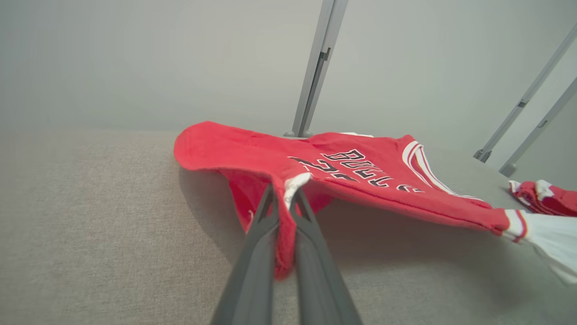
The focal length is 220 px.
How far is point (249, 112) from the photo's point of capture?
0.679 meters

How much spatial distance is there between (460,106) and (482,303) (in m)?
0.975

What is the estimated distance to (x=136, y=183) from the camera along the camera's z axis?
0.242 meters

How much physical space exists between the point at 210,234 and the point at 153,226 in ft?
0.172

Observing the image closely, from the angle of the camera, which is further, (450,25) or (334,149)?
(450,25)

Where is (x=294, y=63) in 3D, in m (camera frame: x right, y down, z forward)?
(0.010, -0.308, 0.631)

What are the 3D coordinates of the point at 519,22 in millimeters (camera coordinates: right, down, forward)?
(824, -535, 743)

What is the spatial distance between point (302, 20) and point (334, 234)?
0.569 meters

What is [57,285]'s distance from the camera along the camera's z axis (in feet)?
0.480

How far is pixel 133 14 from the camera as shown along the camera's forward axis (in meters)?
0.464

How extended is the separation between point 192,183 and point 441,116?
1.036 meters

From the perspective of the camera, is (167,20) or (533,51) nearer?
(167,20)

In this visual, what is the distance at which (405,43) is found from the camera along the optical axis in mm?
686

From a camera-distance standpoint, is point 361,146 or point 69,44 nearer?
point 361,146

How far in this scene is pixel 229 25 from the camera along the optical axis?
53.0 cm

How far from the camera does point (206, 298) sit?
164mm

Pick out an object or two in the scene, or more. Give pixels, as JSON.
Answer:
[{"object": "red cloth", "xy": [253, 153]}]

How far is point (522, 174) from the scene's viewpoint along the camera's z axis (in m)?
0.980
